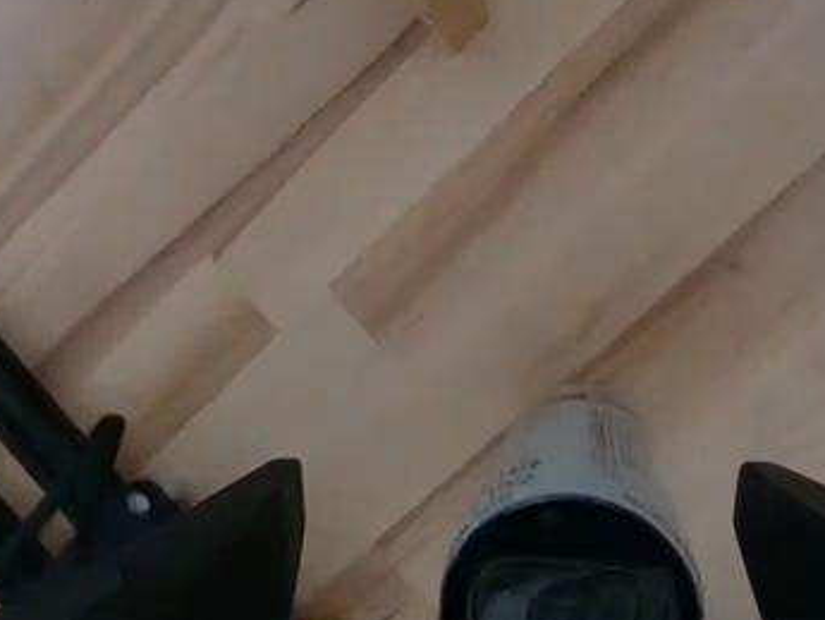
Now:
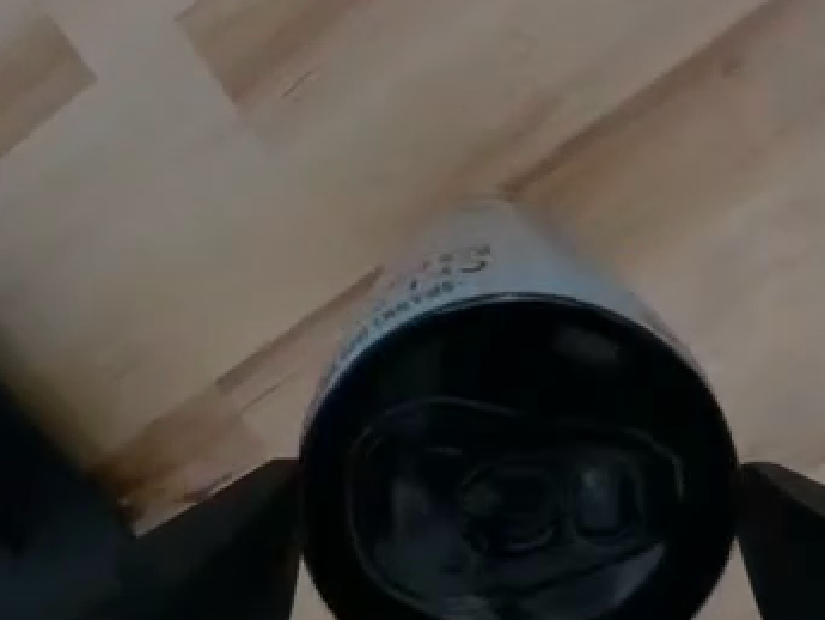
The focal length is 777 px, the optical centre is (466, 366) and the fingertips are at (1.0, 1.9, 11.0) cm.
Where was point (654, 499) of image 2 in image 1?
[655, 606]
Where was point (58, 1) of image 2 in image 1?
[252, 286]
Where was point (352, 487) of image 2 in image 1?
[472, 613]
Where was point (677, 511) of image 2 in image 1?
[666, 606]
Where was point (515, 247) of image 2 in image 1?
[557, 457]
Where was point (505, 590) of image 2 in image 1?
out of view
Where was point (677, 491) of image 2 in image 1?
[669, 601]
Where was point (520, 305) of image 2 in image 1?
[556, 502]
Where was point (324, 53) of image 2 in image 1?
[432, 297]
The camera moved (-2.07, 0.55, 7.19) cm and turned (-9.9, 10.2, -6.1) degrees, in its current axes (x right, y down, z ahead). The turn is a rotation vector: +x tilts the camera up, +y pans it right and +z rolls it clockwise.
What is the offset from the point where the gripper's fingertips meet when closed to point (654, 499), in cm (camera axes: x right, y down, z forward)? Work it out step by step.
Match in image 1: (655, 606)
Lens distortion: small
With the camera's turn undone = (655, 606) rotated by (9.9, -10.2, 6.1) degrees = (491, 471)
Disparity in x = 491 - 654 = -163 px
Pixels from centre = 491 - 466 = 25 px
Depth = (focal length * move right - pixels from centre * move ahead) / disparity = (777 * (-2.07) - 25 * 7.19) / (-163) = (-1608.39 - 179.75) / (-163) = -1788.14 / (-163) = 11.0 cm
Right of the camera = (x - centre x) * depth / focal length = (654 - 466) * 11.0 / 777 = 2.7 cm
Down from the camera = (y - centre y) * depth / focal length = (499 - 366) * 11.0 / 777 = 1.9 cm
From the fingertips = (right, down, depth) - fingertips = (2.7, 1.9, 11.0) - (1.0, 1.9, 11.0) = (1.7, 0.0, 0.0) cm
Between the fingers? yes
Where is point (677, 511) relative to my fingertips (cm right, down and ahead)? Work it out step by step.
Match in image 1: (666, 606)
Lens distortion: small
With the camera's turn undone = (666, 606) rotated by (9.9, -10.2, 6.1) degrees = (501, 472)
Disparity in x = 501 - 677 = -176 px
Pixels from centre = 501 - 466 = 35 px
Depth = (focal length * move right - pixels from centre * move ahead) / disparity = (777 * (-2.07) - 35 * 7.19) / (-176) = (-1608.39 - 251.65) / (-176) = -1860.04 / (-176) = 10.6 cm
Right of the camera = (x - centre x) * depth / focal length = (677 - 466) * 10.6 / 777 = 2.9 cm
Down from the camera = (y - centre y) * depth / focal length = (511 - 366) * 10.6 / 777 = 2.0 cm
From the fingertips = (right, down, depth) - fingertips = (2.9, 2.0, 10.6) - (1.0, 1.9, 11.0) = (1.9, 0.1, -0.4) cm
Between the fingers? yes
